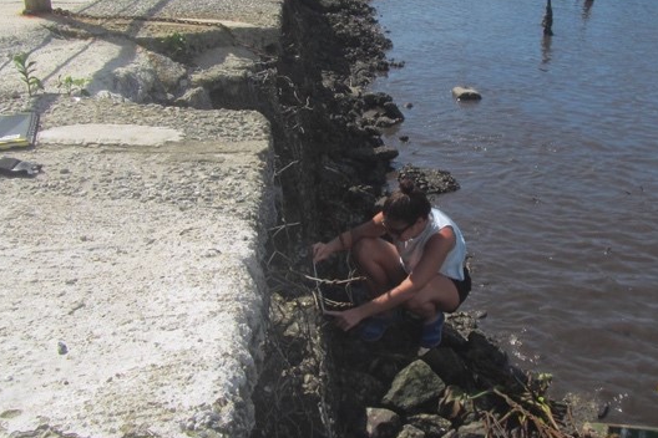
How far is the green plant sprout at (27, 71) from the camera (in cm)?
407.0
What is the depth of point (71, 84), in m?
4.207
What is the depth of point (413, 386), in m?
4.055
